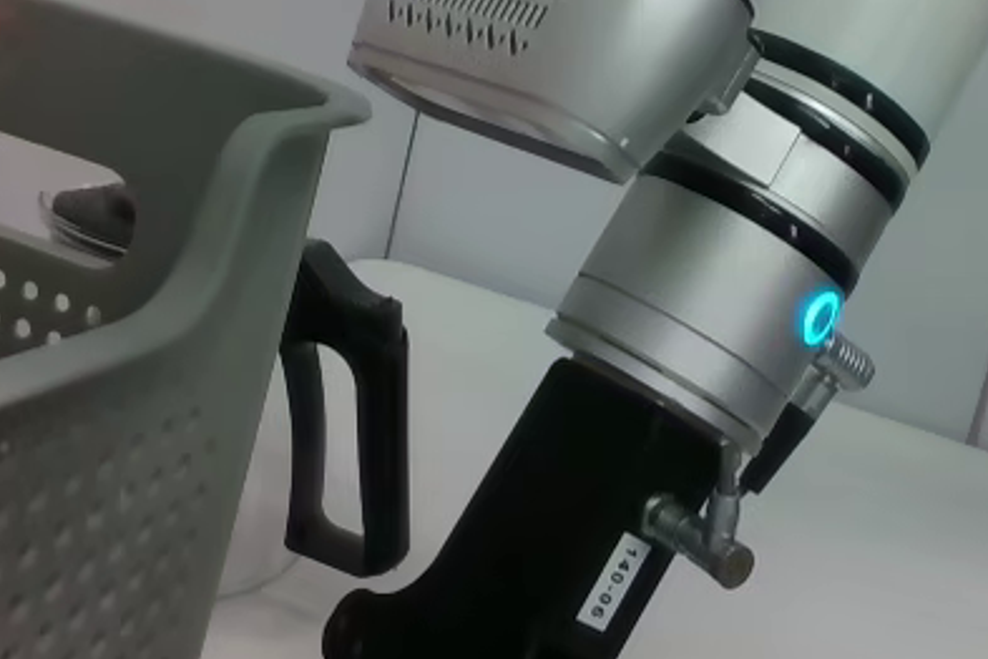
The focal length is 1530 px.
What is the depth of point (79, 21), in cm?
38.8
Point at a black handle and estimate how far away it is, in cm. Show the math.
Pixel: (340, 315)
Edges: (340, 256), (349, 571)
Apparent size = √((349 − 340)² + (571 − 256)²) = 315 px
Physical size ≈ 10.5 cm
Distance = focal length × physical size / apparent size = 1530 × 10.5 / 315 = 51.0 cm
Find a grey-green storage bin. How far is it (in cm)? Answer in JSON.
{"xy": [71, 403], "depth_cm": 26.3}
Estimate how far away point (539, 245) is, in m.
0.977
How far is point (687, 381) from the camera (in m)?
0.338
